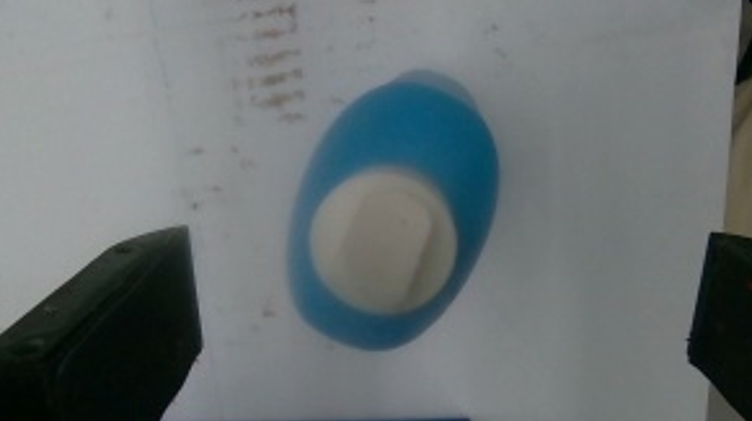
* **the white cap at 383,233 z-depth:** 12 centimetres
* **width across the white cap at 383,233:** 3 centimetres
